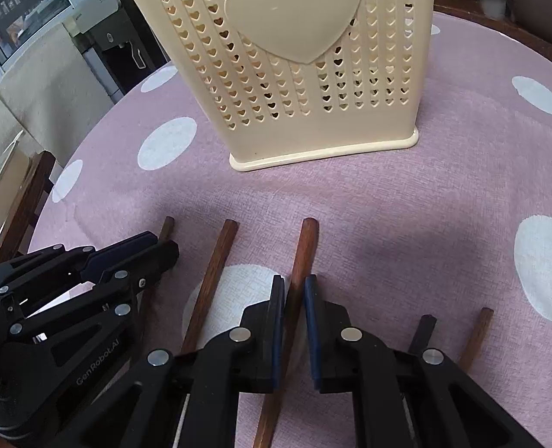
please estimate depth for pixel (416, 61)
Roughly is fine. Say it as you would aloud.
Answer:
ten centimetres
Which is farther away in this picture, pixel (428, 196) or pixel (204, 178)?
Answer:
pixel (204, 178)
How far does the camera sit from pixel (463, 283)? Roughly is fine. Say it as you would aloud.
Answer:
ten centimetres
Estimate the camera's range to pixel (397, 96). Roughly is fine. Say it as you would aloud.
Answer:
twelve centimetres
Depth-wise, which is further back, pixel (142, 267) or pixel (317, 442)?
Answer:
pixel (142, 267)
